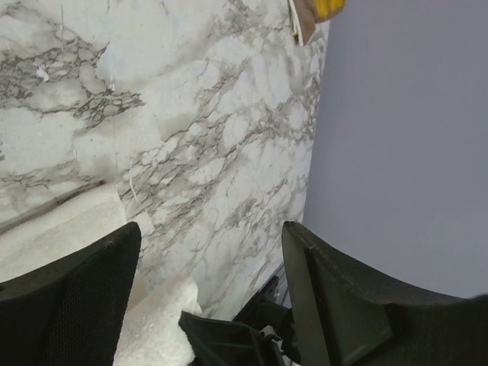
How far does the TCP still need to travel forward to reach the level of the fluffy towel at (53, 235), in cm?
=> approx. 4.3 centimeters
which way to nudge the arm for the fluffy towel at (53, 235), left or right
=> left
